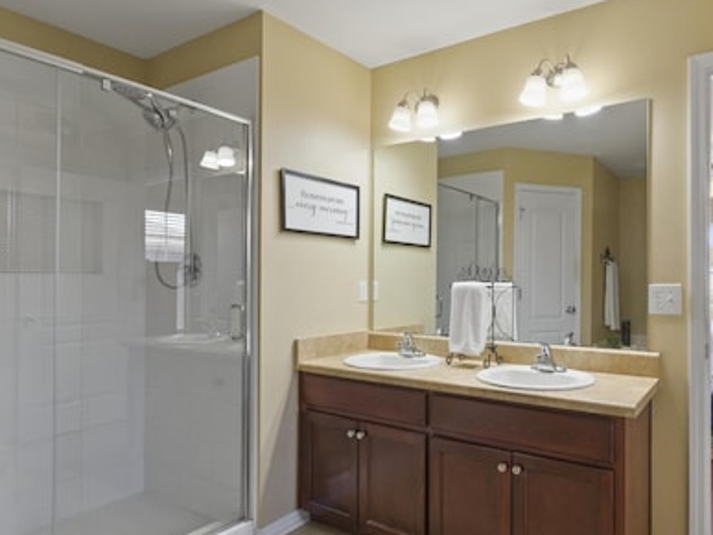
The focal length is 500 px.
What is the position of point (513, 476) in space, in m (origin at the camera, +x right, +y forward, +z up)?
(0.59, 1.82, -0.78)

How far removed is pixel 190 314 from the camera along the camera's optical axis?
2.67 m

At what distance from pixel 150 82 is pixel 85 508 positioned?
228 cm

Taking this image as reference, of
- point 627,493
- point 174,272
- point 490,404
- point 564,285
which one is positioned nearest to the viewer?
point 627,493

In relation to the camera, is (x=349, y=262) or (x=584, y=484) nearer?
(x=584, y=484)

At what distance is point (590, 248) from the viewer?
2197 mm

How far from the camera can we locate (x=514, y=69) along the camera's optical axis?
238 centimetres

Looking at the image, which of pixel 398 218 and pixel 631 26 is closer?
pixel 631 26

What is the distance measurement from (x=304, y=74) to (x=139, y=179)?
0.98m

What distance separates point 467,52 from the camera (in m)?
2.56

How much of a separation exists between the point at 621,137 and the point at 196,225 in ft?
6.81

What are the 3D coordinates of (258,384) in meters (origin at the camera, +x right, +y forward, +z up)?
(-0.43, 2.43, -0.54)

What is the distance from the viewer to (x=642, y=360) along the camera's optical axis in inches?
78.1

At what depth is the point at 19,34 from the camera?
104 inches

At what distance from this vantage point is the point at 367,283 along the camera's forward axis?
294cm

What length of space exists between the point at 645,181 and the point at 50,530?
3077 mm

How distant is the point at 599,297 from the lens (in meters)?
2.16

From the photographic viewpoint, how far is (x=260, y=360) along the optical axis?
2.42 m

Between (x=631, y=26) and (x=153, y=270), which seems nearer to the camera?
(x=631, y=26)

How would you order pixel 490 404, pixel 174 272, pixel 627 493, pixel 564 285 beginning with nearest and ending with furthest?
pixel 627 493, pixel 490 404, pixel 564 285, pixel 174 272

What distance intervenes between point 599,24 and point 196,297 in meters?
2.31

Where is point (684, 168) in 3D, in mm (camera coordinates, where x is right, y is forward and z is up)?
(1350, 1896, 405)

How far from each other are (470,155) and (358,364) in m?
1.22
